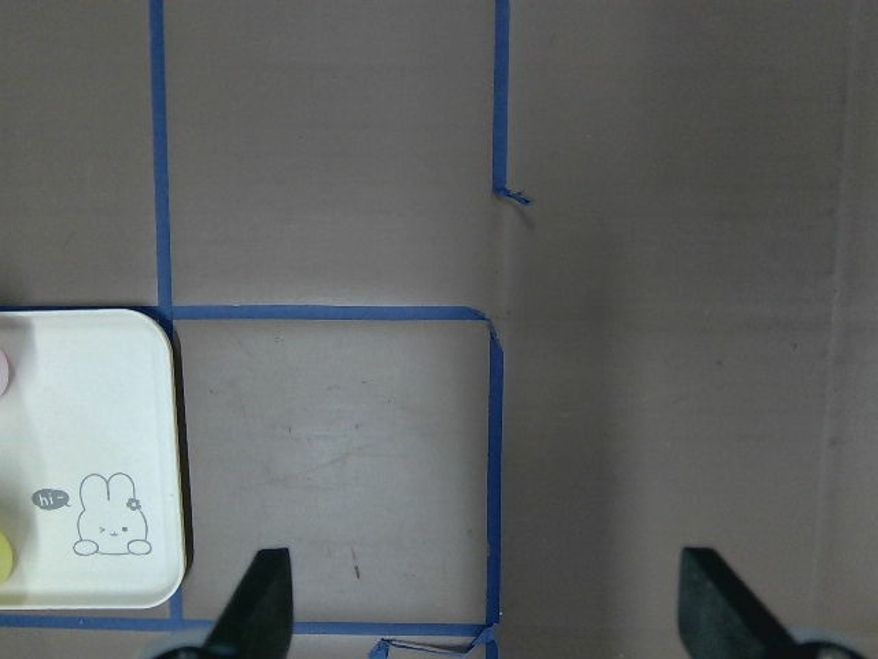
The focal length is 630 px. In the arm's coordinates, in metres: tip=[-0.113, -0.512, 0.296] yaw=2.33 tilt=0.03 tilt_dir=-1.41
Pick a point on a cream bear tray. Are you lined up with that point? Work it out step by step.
Cream bear tray: pixel (89, 459)
Spot straight below the gripper: (471, 374)
Offset right in the picture ≈ -0.284 m
Offset up in the picture ≈ -0.061 m
Picture right, in the arm's axes = (cos(yaw), sin(yaw)) = (cos(2.33), sin(2.33)) = (-0.688, 0.725)
Picture up, in the arm's axes = (-sin(yaw), cos(yaw)) = (-0.725, -0.688)
Move = offset right × picture right + offset up × picture up = -0.284 × (-0.688, 0.725) + (-0.061) × (-0.725, -0.688) = (0.240, -0.164) m
Target = tip + move = (-0.113, -0.512) + (0.240, -0.164) = (0.127, -0.676) m
Distance to move = √(0.240² + (-0.164)²) = 0.291 m
Lined up (within 0.02 m)? 0.291 ≥ 0.02, so no
